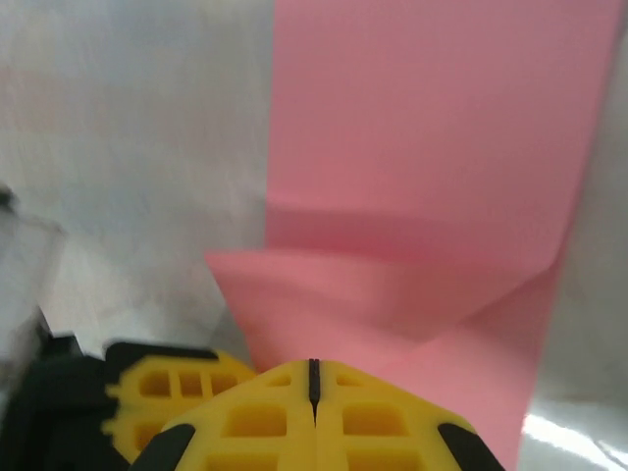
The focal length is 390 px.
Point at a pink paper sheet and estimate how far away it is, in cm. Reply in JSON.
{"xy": [433, 122], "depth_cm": 10.6}
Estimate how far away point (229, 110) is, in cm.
15.3
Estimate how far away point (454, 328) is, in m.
0.109
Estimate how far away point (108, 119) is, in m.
0.209
